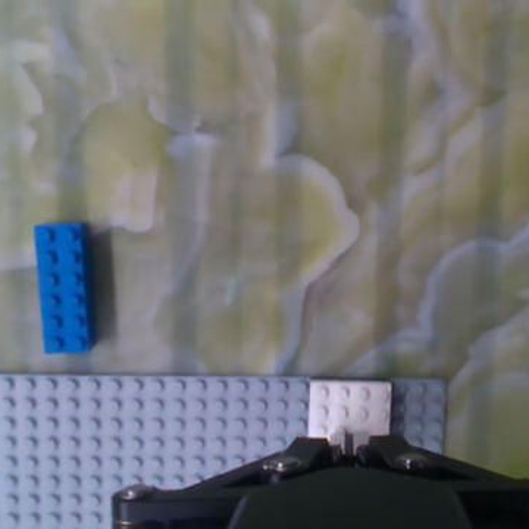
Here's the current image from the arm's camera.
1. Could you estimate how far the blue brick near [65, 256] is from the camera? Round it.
24 centimeters.
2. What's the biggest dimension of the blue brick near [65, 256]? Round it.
5 centimeters.
